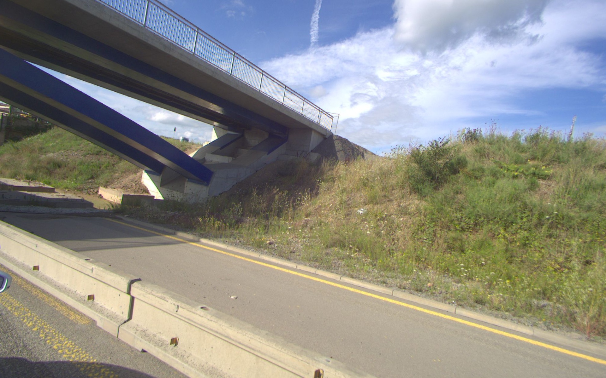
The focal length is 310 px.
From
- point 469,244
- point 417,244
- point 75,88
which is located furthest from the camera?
point 75,88

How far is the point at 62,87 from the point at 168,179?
35.1 ft

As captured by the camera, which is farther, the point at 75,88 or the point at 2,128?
the point at 2,128

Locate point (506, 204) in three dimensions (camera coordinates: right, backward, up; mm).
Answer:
(5796, -8940, -198)

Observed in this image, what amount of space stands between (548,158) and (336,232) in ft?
25.9

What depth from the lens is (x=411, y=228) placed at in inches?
373

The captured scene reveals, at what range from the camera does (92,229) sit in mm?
7823

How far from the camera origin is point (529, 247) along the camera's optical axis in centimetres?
799

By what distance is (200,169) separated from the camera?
19.3 metres

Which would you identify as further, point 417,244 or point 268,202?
point 268,202

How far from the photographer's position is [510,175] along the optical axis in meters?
10.4

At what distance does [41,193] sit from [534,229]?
21.8m

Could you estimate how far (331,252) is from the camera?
8.30 metres

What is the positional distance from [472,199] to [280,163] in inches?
623

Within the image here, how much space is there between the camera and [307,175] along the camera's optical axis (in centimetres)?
2057

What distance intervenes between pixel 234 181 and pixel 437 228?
50.2 ft

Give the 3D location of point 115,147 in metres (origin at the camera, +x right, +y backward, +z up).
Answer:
(-11.98, -19.72, 3.05)

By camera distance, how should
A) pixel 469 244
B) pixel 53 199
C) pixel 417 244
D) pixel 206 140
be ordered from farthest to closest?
pixel 206 140
pixel 53 199
pixel 417 244
pixel 469 244

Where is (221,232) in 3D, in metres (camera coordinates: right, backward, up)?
(-2.48, -9.27, -1.01)

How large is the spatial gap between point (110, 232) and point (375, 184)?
360 inches

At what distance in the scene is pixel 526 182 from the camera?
9.89 m

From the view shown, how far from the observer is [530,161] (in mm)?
10712

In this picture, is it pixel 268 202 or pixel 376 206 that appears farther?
pixel 268 202
